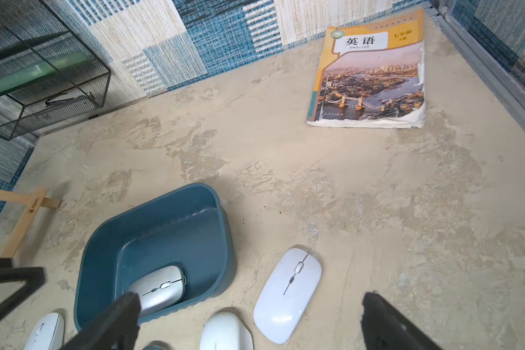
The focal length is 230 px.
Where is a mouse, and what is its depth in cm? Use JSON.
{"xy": [292, 283], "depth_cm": 30.8}
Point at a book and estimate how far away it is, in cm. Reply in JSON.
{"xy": [368, 86], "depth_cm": 42.8}
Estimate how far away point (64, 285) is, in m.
0.45
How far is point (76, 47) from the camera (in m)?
0.57
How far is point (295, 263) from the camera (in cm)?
32.1
